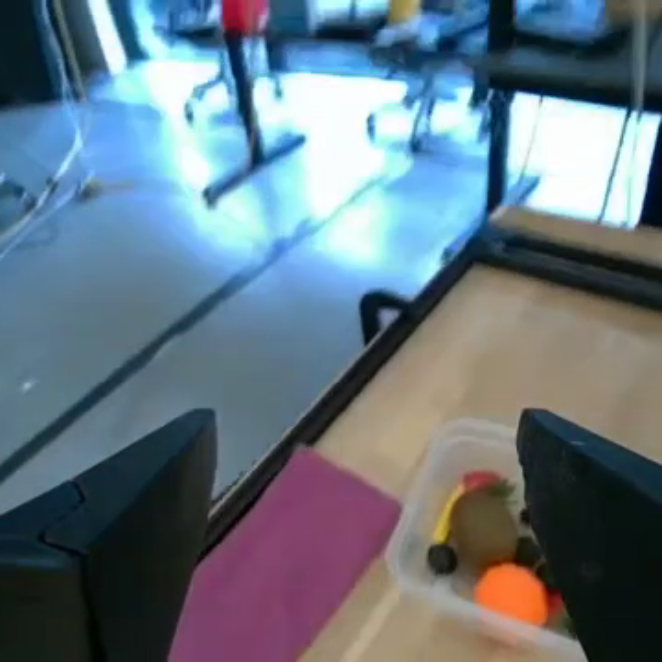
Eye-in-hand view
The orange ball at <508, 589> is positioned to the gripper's right.
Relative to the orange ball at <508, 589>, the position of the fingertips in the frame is higher.
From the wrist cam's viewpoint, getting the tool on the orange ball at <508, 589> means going down.
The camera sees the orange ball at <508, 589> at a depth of 43.5 cm.
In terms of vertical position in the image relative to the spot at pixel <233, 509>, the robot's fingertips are further up.
